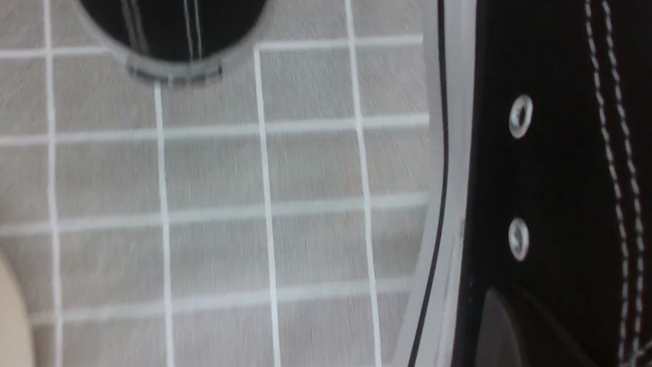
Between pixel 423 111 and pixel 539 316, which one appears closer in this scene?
pixel 539 316

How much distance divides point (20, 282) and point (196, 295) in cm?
7.5

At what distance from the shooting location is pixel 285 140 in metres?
0.27

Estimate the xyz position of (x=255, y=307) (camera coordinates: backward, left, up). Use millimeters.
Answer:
(-264, 33, -57)

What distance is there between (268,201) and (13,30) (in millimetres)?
137

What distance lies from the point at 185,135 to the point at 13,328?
10.9cm

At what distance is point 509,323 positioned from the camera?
99 mm

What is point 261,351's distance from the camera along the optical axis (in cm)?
26.2

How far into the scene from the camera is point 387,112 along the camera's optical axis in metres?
0.28

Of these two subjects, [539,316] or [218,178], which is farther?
[218,178]

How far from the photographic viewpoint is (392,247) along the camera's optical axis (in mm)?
279

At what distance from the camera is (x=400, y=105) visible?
0.29m

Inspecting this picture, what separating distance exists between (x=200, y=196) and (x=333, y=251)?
0.07 m

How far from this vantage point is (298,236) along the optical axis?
10.66 inches

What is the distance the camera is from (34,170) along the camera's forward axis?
0.825 ft

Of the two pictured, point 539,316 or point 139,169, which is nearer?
point 539,316

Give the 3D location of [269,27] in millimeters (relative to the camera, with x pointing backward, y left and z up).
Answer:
(-278, 27, 75)

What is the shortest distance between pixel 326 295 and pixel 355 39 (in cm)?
12.5

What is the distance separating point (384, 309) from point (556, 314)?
0.579 feet

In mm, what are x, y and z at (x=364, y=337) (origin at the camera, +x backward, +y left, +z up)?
(-272, -18, -72)

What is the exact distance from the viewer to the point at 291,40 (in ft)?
0.92
